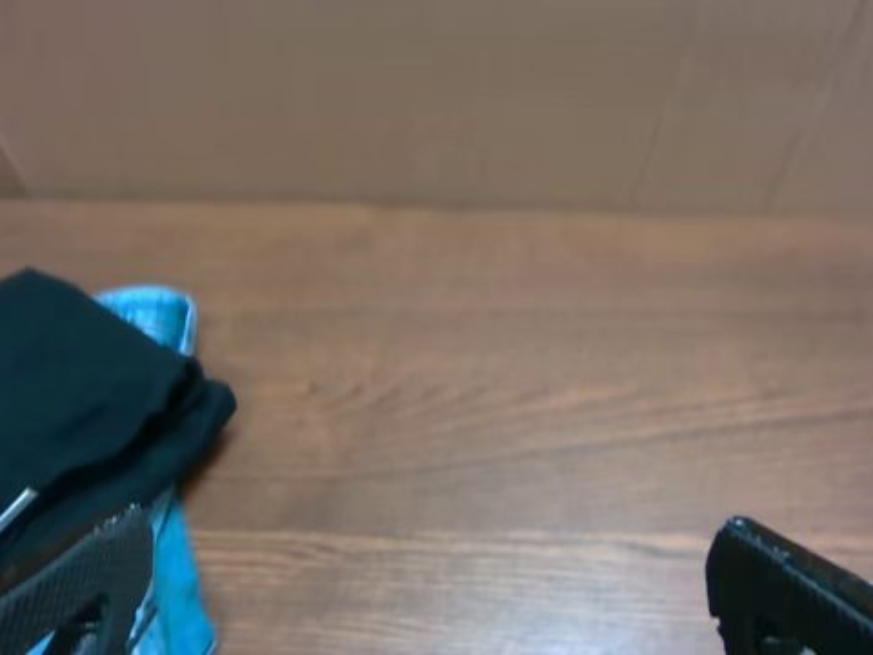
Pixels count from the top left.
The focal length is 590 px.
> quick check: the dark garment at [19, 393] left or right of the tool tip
left
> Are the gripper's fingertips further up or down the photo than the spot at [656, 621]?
up
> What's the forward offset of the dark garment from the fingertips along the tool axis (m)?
0.231 meters
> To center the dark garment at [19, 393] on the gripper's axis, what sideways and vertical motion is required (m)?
left by 0.253 meters; down by 0.120 meters
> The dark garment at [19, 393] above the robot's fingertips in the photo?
yes
